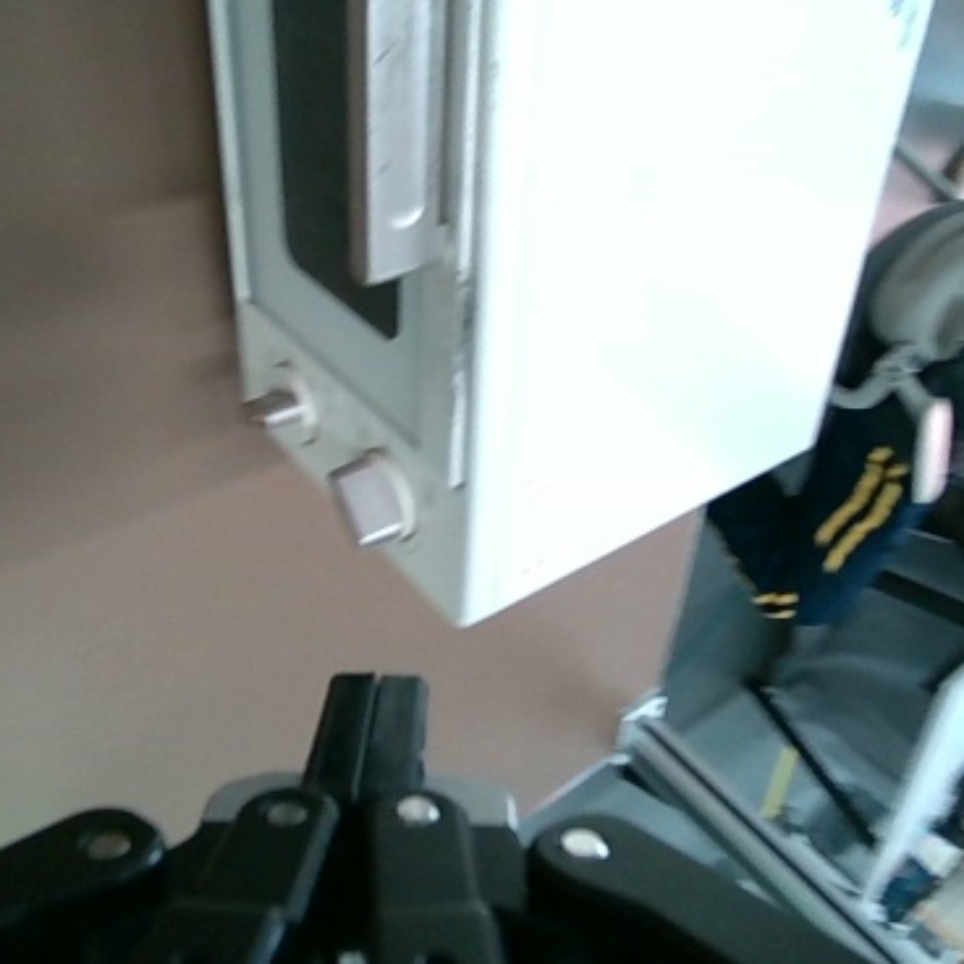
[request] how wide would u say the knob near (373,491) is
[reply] ~0.026 m
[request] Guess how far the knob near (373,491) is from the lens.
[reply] ~0.375 m
